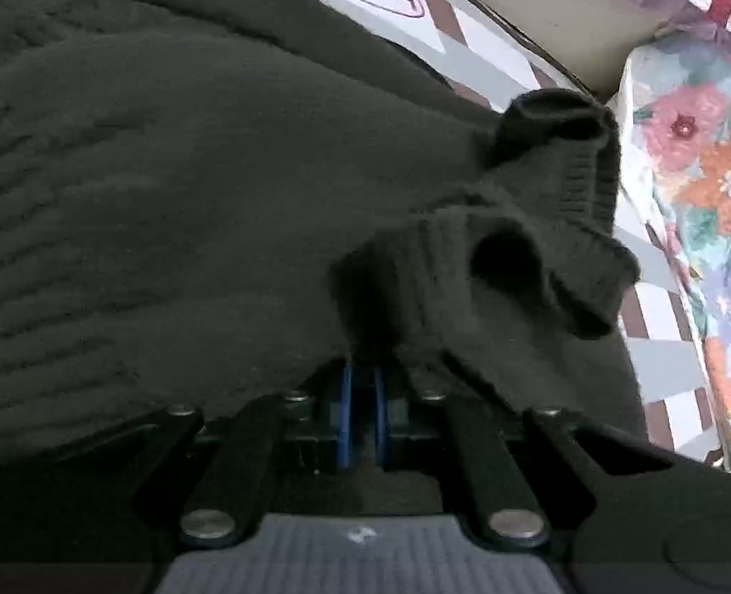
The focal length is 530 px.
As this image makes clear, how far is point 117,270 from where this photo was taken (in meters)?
0.146

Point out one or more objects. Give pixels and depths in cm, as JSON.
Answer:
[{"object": "dark knit sweater", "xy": [86, 181], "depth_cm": 14.3}]

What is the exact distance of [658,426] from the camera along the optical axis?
1.448ft

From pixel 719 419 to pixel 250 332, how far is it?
0.703 meters

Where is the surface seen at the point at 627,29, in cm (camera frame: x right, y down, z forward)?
(34.7, -34.1, 56.2)

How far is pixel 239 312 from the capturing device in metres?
0.163

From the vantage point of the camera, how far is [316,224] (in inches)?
7.33

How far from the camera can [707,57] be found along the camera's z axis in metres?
0.573

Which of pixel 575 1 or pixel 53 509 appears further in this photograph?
pixel 575 1

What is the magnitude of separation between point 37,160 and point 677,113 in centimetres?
82.2

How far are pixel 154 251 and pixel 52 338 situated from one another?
43 mm

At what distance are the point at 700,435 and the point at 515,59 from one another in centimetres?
49.7

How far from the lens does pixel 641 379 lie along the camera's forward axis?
1.450 feet

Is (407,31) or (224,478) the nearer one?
(224,478)

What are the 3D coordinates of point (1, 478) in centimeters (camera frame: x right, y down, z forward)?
(-5.4, 2.9, 6.2)

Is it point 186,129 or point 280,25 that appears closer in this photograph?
point 186,129

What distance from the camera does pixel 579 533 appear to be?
6.0 cm

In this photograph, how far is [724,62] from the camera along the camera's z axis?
57.6 centimetres
